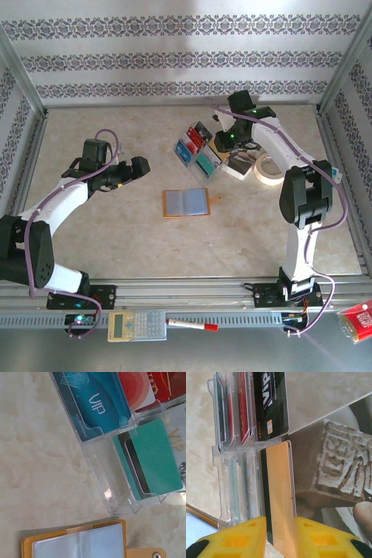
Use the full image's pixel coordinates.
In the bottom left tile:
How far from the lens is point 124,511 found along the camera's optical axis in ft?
1.045

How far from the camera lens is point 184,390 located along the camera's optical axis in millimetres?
291

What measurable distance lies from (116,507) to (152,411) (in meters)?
0.118

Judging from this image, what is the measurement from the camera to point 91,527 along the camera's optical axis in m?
0.288

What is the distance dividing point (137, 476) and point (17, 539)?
15.9 centimetres

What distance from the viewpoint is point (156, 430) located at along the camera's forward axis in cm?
29.3

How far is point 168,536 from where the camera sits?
43.5 cm

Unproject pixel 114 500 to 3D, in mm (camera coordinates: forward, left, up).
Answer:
(325, -26, -45)

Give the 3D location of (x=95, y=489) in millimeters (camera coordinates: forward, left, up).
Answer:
(306, -2, -29)

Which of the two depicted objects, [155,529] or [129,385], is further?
[155,529]

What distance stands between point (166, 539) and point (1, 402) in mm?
338

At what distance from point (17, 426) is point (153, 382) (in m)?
0.148

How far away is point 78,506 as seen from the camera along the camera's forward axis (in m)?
0.282

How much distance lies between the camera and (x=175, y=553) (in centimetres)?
45.1

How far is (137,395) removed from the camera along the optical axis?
283 mm

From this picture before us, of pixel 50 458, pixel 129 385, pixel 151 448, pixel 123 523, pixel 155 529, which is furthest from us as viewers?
pixel 155 529

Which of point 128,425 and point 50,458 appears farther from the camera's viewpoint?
point 128,425
